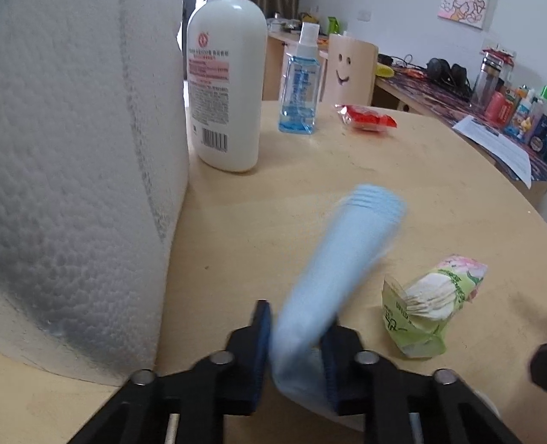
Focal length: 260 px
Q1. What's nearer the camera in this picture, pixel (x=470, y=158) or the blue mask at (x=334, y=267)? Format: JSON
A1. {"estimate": "blue mask at (x=334, y=267)"}

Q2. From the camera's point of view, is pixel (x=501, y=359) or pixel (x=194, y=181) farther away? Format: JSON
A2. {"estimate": "pixel (x=194, y=181)"}

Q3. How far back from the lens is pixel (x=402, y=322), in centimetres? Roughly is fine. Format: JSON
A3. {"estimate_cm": 10}

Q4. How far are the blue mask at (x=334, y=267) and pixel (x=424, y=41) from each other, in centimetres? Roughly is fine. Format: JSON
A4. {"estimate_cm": 153}

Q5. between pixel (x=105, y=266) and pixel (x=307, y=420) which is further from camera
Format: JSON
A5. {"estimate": "pixel (x=307, y=420)"}

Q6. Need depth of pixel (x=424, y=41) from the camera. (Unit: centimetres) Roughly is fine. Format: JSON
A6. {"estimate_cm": 98}

